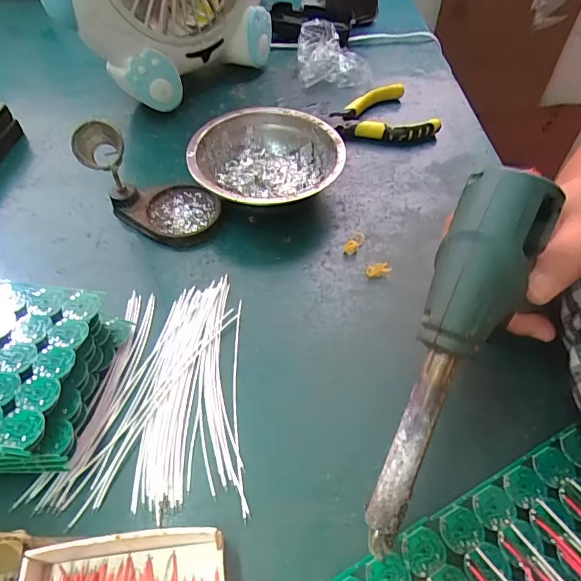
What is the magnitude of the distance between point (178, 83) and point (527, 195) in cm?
35.9

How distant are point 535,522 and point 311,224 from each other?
25.0 centimetres

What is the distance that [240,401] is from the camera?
0.896 ft

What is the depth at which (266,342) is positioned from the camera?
303 millimetres

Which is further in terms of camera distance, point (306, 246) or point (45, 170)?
point (45, 170)

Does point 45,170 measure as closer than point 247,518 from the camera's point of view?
No

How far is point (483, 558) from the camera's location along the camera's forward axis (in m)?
0.21

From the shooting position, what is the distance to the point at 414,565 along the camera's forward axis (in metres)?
0.21

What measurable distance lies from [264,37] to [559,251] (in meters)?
0.38

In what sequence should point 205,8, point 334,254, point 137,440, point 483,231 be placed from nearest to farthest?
point 483,231, point 137,440, point 334,254, point 205,8

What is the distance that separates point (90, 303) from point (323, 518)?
0.592 feet

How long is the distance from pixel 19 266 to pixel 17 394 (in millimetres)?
152

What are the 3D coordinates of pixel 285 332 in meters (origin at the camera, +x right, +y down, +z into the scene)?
(-0.003, 0.030, 0.306)

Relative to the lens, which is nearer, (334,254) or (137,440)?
(137,440)

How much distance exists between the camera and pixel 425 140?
423 millimetres

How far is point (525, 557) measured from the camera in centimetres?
21.6

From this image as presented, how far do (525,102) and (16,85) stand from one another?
823 mm

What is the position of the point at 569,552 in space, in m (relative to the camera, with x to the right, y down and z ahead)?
(0.139, 0.131, 0.217)

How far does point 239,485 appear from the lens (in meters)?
0.24

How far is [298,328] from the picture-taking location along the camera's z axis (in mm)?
307

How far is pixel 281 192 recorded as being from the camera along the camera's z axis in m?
0.36

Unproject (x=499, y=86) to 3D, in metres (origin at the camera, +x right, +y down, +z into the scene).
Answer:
(0.375, -0.366, 0.780)

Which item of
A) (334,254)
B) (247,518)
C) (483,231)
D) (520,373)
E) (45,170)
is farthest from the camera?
(45,170)
